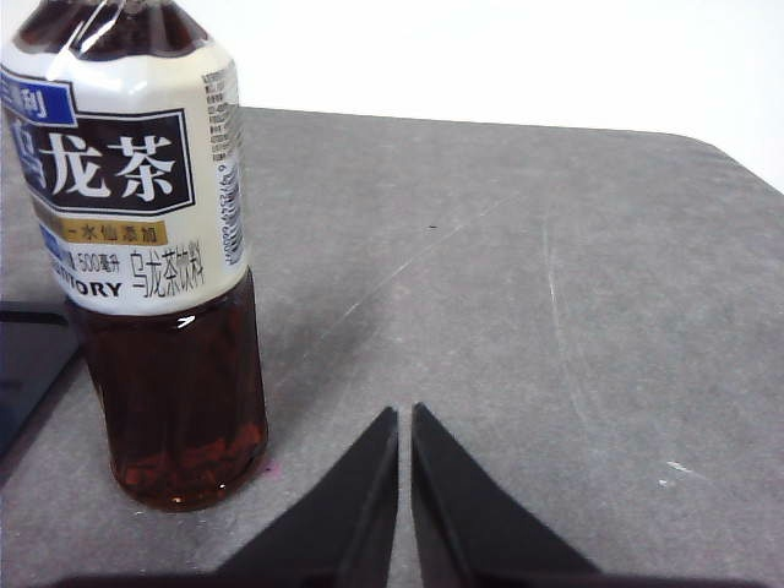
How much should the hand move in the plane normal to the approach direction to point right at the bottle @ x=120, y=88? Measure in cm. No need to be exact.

Left 7 cm and up 7 cm.

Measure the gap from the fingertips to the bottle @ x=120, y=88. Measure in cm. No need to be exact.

11 cm.

